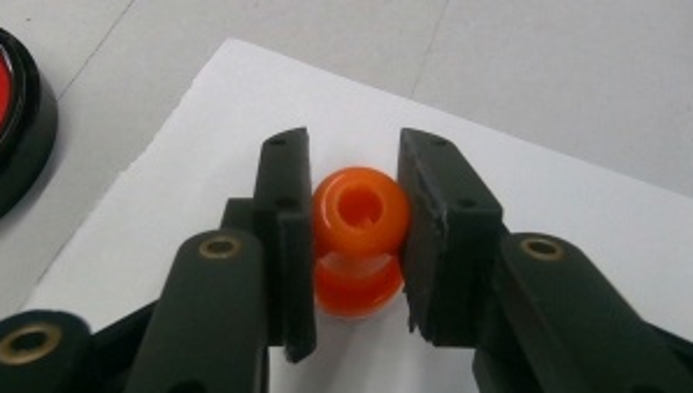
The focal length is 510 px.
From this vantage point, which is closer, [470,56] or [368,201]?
[368,201]

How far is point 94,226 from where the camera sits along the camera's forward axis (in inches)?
4.68

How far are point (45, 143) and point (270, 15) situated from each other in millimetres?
75

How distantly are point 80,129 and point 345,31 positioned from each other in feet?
0.264

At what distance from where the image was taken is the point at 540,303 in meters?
0.064

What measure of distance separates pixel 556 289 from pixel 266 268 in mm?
42

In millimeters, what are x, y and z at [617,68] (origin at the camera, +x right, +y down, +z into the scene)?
(79, -37, 154)

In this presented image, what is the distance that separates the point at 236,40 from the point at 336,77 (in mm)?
32

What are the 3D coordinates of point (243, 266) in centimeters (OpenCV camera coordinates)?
(-1.4, 1.0, 6.9)

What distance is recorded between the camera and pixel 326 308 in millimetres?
106

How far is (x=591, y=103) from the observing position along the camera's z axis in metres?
0.147

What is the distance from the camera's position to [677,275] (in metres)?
0.123

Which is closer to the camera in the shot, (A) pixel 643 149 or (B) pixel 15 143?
(B) pixel 15 143

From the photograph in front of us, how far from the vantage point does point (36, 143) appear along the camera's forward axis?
122 mm

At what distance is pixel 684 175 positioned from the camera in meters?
0.137

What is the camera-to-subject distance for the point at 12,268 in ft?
0.370

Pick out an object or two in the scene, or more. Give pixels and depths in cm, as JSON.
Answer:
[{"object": "small orange stamp", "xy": [359, 233], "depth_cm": 9.5}]
